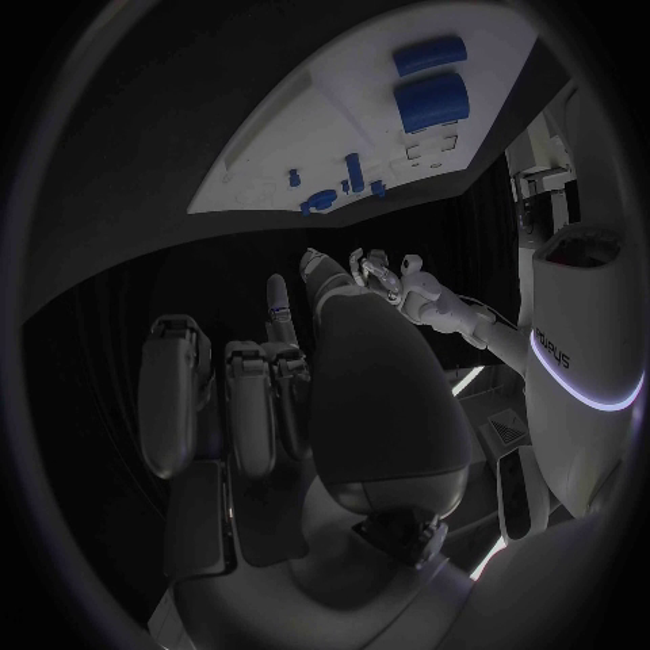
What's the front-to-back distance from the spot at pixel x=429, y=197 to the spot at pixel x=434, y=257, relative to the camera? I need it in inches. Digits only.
21.3

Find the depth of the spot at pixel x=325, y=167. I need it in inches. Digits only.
7.9

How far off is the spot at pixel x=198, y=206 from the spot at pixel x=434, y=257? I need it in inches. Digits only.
52.2

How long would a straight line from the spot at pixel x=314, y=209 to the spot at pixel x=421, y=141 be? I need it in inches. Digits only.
12.4

